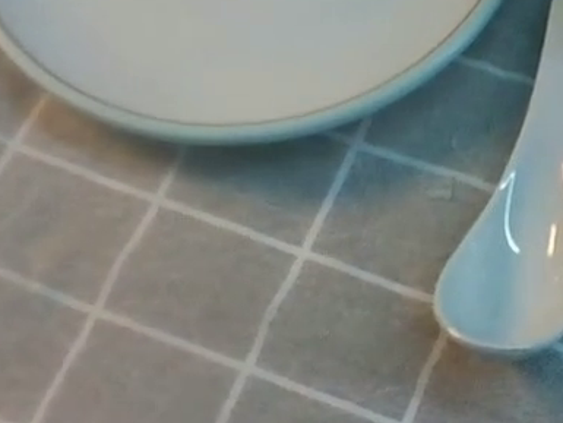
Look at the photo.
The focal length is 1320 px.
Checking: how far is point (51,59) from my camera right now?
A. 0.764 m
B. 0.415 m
B

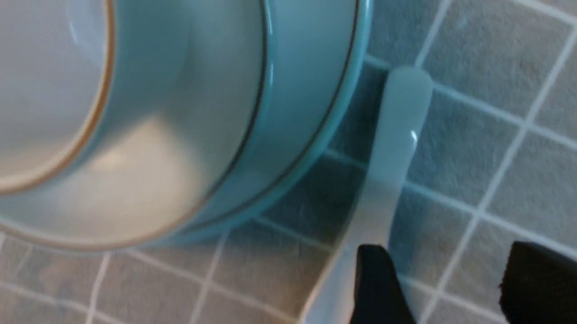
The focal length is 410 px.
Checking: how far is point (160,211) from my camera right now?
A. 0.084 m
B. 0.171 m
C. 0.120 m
B

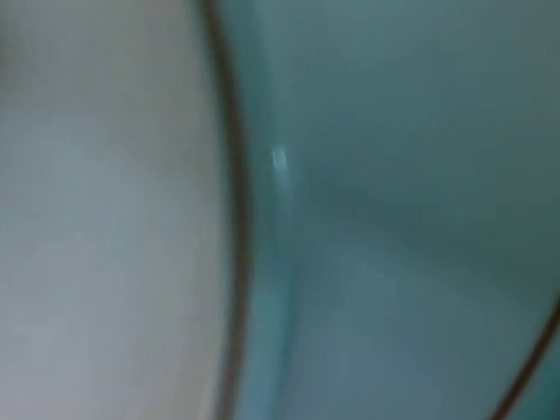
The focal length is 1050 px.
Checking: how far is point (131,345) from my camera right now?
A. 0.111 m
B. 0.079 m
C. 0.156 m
A

